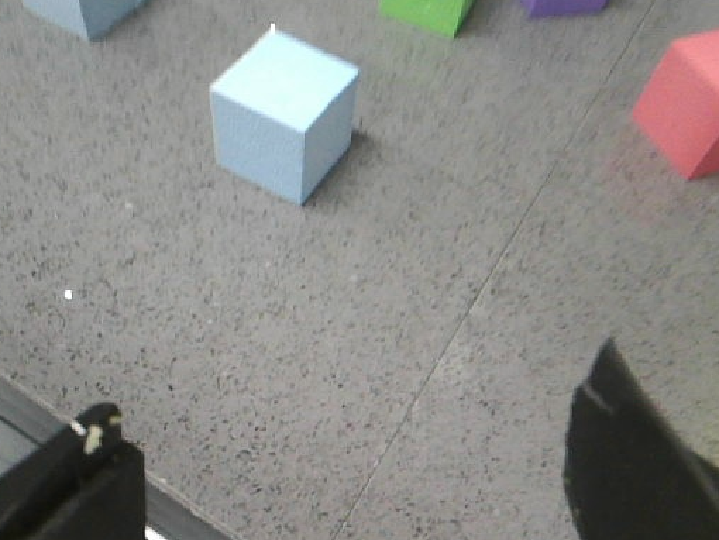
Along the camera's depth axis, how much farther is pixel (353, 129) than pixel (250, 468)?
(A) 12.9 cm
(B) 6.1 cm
A
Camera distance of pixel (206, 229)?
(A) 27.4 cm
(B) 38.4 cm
B
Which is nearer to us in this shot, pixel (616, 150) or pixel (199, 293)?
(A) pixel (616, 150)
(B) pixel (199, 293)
B
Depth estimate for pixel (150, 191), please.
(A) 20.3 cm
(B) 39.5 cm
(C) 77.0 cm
B
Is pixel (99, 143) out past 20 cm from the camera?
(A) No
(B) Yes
B
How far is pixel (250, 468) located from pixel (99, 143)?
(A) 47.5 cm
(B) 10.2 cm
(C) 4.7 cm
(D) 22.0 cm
D
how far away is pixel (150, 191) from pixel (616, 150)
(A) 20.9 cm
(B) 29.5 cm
B
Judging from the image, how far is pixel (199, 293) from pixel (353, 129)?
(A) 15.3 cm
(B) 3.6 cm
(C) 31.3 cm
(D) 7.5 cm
A
